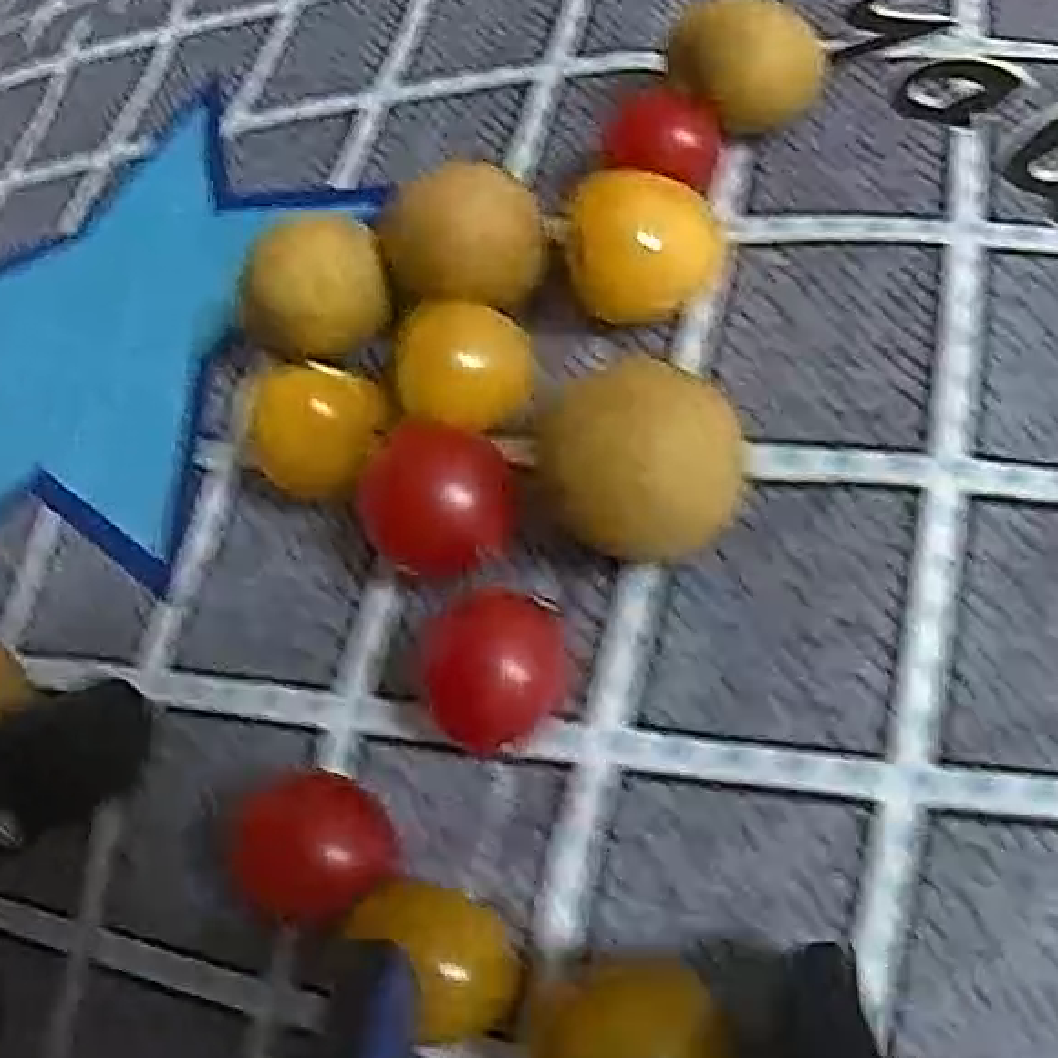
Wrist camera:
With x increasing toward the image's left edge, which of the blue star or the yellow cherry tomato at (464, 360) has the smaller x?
the yellow cherry tomato

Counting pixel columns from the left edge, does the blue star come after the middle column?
no

